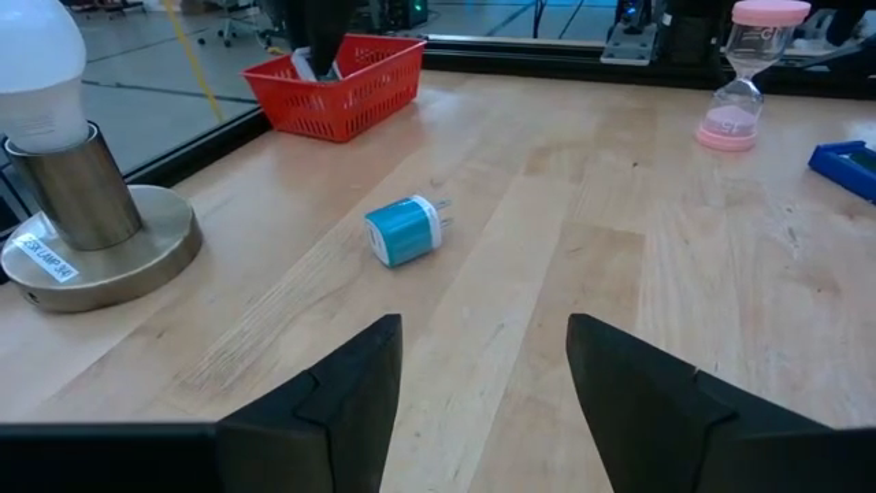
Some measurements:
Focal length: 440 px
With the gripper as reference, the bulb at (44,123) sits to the left.
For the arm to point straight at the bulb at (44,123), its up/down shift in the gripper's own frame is 4.1 centimetres up.
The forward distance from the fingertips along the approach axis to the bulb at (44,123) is 11.4 centimetres.
